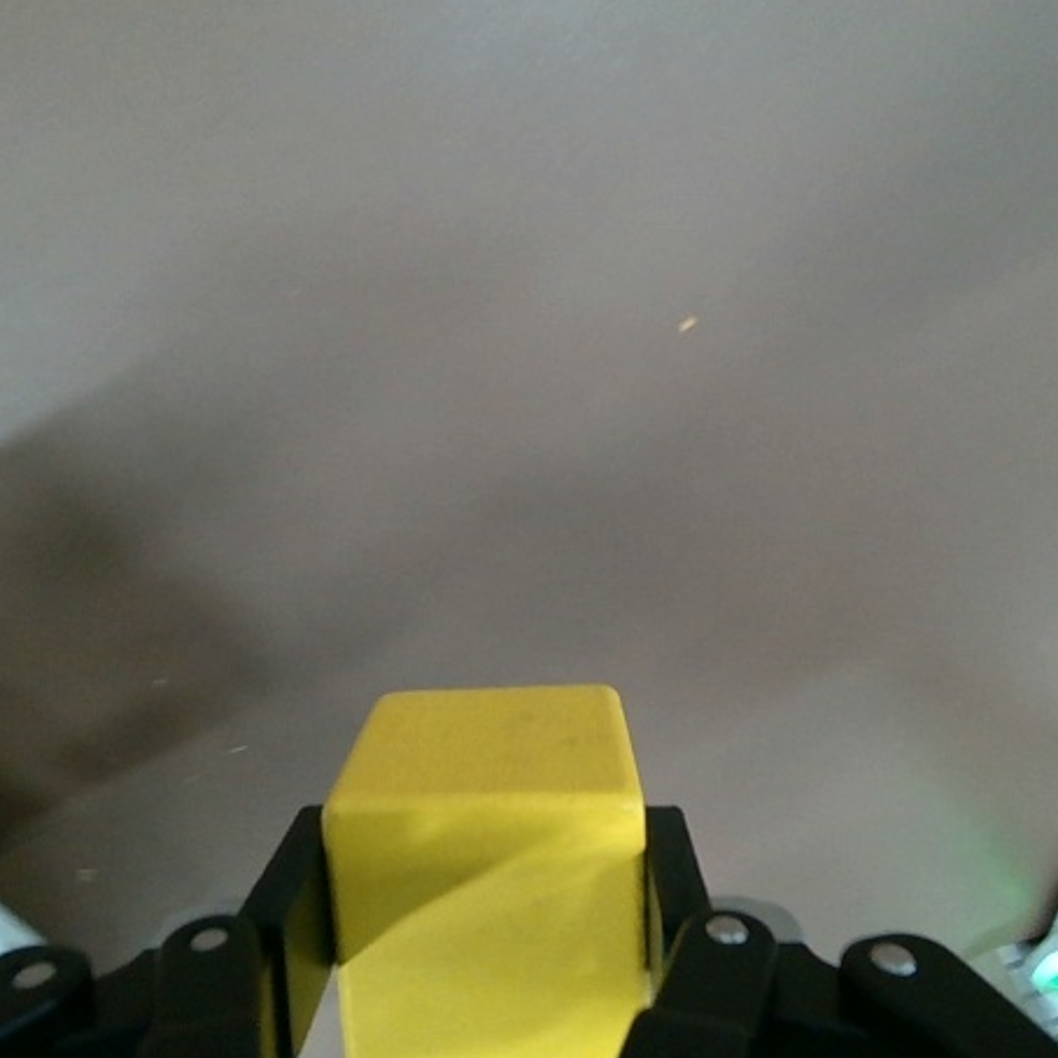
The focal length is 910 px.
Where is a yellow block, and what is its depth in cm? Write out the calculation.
Pixel: (485, 807)
Edges: (331, 887), (640, 876)
Apparent span = √((640 - 331)² + (887 - 876)²) = 309 px
Real span ≈ 4.6 cm
Distance from the camera = focal length · real span / apparent span = 910 · 4.6 / 309 = 13.5 cm
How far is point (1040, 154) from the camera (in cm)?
39.2
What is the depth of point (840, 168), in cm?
38.6
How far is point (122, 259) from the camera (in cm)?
36.8
